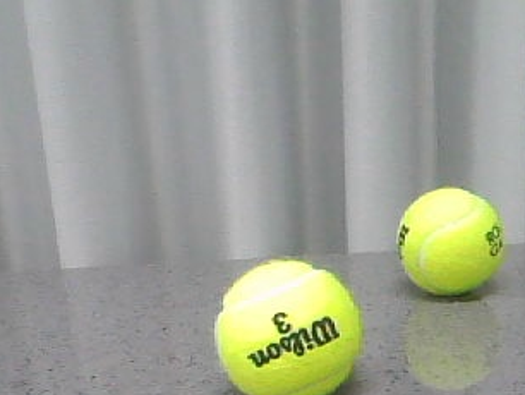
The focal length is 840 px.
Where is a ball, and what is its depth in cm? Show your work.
Location: (289, 325)
Opposite edges: (221, 310), (358, 356)
Apparent size = sqrt((358 - 221)^2 + (356 - 310)^2) = 145 px
True size ≈ 6.5 cm
Depth = focal length * true size / apparent size = 840 * 6.5 / 145 = 37.7 cm
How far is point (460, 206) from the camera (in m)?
0.517
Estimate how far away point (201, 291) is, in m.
0.594
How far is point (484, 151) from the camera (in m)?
0.653
